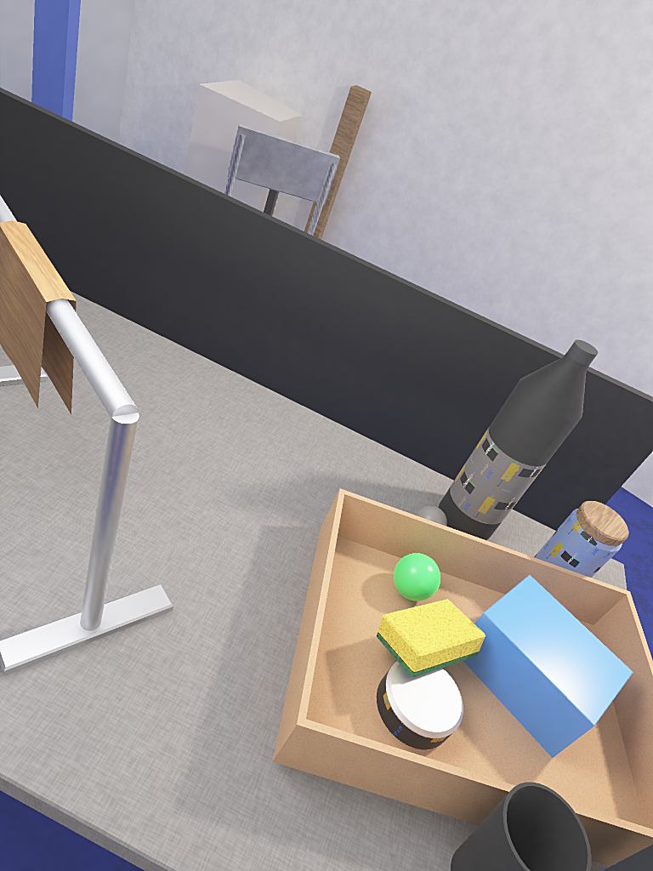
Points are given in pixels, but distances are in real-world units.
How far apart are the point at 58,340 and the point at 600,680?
644 mm

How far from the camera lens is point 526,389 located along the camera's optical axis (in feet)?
2.45

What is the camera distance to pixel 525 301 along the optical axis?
9.418 ft

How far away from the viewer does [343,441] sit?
3.104 feet

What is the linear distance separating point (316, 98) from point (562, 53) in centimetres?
120.6

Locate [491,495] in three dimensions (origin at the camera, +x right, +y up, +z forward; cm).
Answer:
(22.2, -8.0, 81.3)

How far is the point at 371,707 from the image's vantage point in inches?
24.44

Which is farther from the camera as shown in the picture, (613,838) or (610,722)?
(610,722)

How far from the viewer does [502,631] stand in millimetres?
652

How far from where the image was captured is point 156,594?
0.63m

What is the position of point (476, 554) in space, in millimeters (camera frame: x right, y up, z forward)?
(191, -151, 770)

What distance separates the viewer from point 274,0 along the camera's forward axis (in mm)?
3026

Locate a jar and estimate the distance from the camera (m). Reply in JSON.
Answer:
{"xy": [586, 539], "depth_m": 0.749}

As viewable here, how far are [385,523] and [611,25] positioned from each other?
249.6cm

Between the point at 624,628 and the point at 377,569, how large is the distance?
12.41 inches

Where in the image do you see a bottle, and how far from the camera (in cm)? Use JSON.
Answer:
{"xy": [519, 443], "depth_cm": 76.2}

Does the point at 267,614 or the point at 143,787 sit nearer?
the point at 143,787

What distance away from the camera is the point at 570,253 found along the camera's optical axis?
2.68 m

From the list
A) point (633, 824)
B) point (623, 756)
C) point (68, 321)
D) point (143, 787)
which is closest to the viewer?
point (68, 321)
